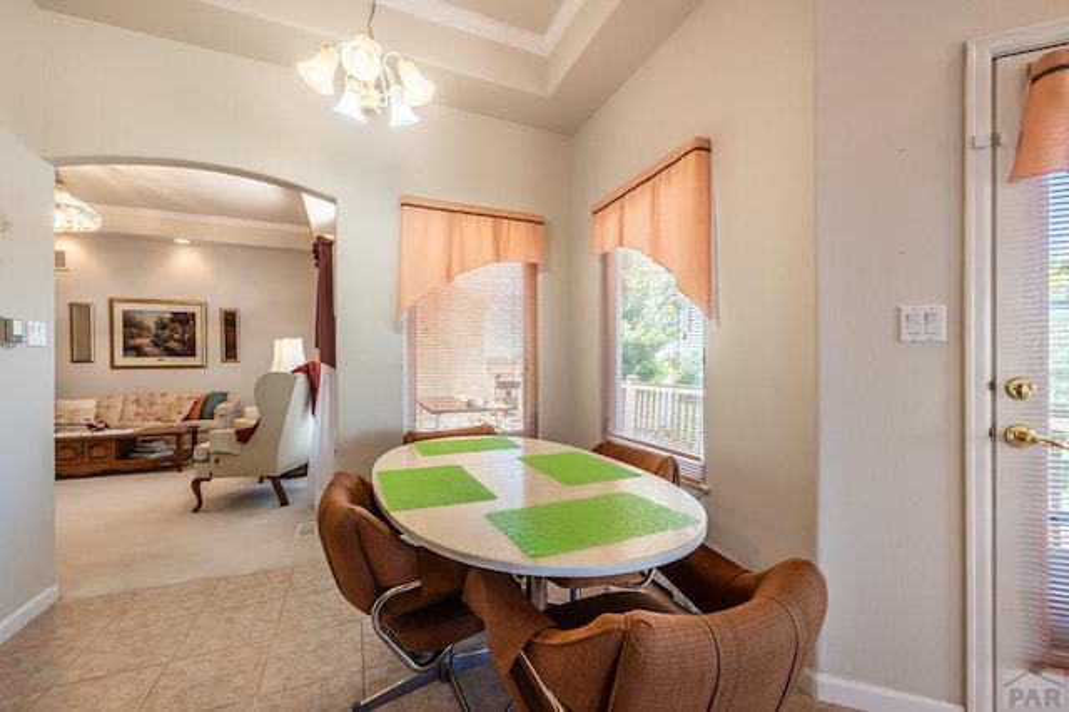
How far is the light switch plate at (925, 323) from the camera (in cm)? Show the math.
Endpoints: (898, 323), (946, 323)
Real size ≈ 15.3 cm
Size in the image = 946 − 898 = 48 px
Focal length ≈ 420 px
Depth = focal length × real size / size in the image = 420 × 15.3 / 48 = 133.9 cm
